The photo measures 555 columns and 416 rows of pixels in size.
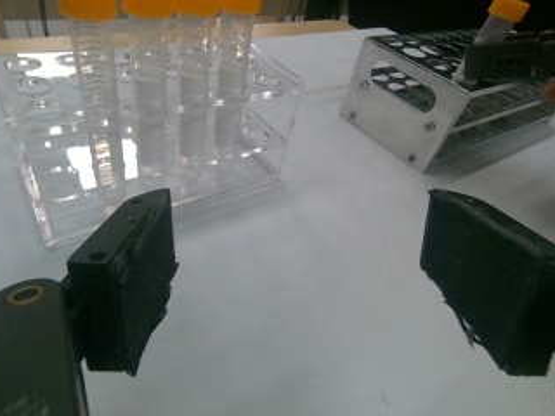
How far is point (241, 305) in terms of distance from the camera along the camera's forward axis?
0.613 ft

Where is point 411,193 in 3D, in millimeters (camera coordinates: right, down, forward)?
(101, -11, 289)

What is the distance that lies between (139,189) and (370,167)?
0.591 feet

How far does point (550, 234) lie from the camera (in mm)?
283

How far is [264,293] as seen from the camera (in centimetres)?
19.5

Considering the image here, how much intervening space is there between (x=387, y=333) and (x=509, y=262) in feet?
0.42

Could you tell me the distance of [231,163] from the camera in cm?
24.1

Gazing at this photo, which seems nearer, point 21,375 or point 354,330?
point 21,375

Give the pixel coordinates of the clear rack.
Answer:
(51, 193)

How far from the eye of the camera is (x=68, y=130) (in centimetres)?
15.7

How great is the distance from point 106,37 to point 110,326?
128mm

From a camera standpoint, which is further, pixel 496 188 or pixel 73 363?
pixel 496 188

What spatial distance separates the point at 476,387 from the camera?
0.591 feet

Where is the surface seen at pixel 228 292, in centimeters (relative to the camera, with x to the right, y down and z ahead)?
(-2.5, 4.3, 19.1)

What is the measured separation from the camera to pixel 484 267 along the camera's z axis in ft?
0.27

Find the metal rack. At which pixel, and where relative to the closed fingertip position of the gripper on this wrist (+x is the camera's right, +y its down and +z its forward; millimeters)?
[415, 104], offset (104, -88, 190)

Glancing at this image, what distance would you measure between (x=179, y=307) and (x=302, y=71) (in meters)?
0.33

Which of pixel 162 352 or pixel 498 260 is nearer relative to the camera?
pixel 498 260

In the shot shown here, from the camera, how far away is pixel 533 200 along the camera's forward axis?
31.5cm
